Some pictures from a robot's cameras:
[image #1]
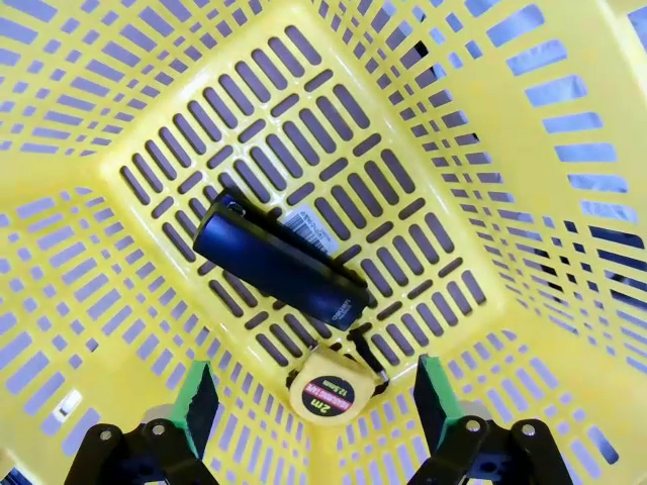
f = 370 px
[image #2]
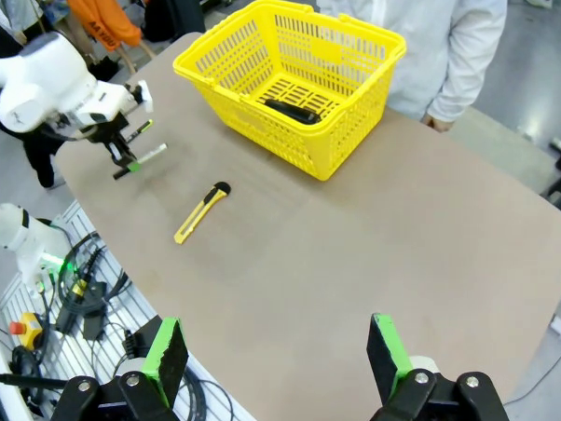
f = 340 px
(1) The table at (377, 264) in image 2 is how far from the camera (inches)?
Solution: 20.1in
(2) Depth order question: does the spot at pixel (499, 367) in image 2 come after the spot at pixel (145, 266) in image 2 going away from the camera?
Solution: no
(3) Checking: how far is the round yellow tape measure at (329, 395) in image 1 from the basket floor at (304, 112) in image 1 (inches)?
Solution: 7.9in
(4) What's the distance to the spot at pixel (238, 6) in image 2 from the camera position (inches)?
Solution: 104.4in
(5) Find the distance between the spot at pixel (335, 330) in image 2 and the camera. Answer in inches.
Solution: 18.9in
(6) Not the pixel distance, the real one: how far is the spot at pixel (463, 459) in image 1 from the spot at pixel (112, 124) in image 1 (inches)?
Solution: 9.8in
